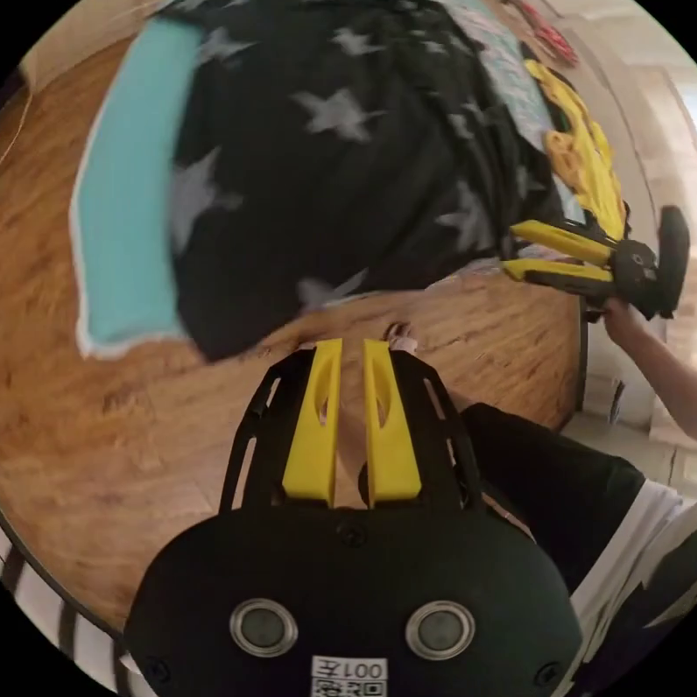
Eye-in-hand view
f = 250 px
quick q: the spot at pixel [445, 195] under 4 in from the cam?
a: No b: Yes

a

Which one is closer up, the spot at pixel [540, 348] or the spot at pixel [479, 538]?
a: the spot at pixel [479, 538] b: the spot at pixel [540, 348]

a

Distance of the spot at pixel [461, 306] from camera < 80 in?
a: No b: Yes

b

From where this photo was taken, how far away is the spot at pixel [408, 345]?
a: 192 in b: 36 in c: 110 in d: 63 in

b

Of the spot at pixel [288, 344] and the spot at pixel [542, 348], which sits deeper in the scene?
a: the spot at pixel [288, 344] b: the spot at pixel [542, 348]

b

